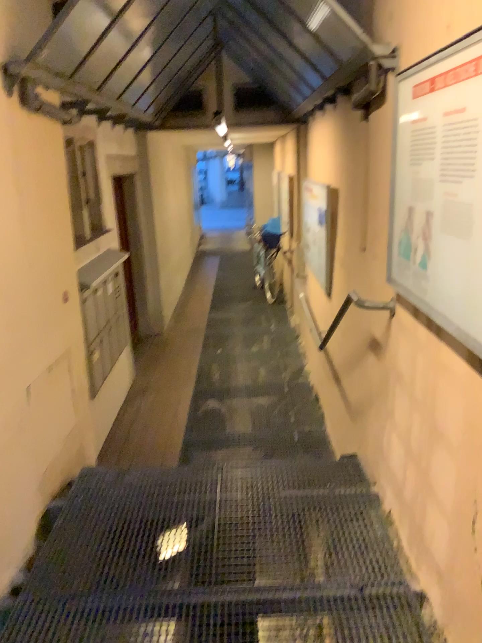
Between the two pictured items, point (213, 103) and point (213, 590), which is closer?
point (213, 590)

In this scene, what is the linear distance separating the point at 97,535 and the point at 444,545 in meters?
1.56

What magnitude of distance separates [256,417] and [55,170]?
2678mm

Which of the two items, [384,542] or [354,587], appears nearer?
[354,587]

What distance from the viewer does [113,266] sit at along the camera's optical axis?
468cm

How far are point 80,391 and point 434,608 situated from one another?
2244 millimetres

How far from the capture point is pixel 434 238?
192 centimetres

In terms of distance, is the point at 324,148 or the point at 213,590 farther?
the point at 324,148

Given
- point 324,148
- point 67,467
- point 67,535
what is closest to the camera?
point 67,535

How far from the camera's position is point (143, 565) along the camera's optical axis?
91.7 inches

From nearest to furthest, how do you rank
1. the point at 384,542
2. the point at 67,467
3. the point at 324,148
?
the point at 384,542 → the point at 67,467 → the point at 324,148

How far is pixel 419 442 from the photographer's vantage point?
2170 mm

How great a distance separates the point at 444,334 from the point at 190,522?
4.99ft

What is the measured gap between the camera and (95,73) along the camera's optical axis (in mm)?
3125

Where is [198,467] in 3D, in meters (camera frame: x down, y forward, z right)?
(0.88, 3.07, -0.24)

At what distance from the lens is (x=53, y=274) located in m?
2.88

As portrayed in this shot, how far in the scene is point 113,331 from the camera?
14.8 ft

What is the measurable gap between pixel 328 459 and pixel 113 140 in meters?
3.51

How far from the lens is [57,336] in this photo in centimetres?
294

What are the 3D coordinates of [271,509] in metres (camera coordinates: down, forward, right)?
(0.98, 2.66, 0.16)

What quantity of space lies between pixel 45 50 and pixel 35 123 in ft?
1.13

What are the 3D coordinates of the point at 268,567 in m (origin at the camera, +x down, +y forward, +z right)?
(1.08, 2.27, 0.12)

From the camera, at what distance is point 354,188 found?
355cm
